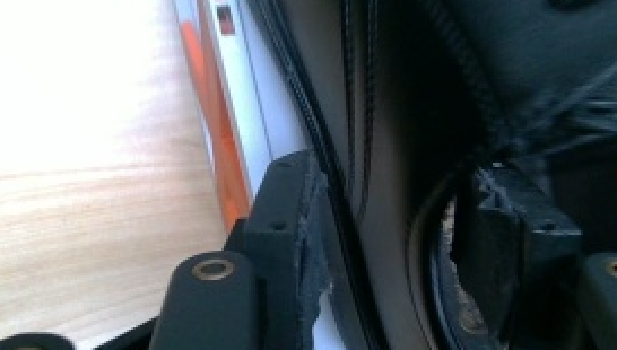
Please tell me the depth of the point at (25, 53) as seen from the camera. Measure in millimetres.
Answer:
307
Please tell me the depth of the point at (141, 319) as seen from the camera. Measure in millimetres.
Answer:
339
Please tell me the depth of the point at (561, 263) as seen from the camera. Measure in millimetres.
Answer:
76
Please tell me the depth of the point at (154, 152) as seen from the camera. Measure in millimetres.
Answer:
332
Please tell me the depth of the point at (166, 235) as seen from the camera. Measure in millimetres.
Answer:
339
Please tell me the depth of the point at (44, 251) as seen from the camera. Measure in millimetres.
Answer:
319
